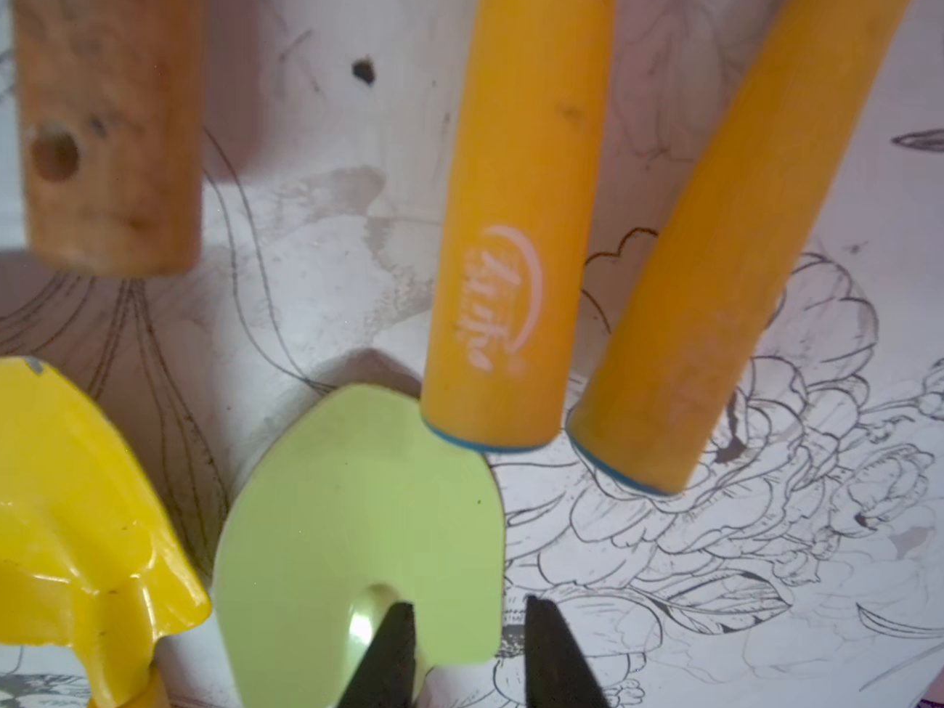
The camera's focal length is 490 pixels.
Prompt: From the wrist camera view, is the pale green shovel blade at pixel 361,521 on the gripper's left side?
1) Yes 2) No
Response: 1

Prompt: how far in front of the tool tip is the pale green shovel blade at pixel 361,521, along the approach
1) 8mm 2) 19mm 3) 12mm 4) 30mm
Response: 4

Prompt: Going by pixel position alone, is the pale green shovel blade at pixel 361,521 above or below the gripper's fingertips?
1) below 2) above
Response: 2

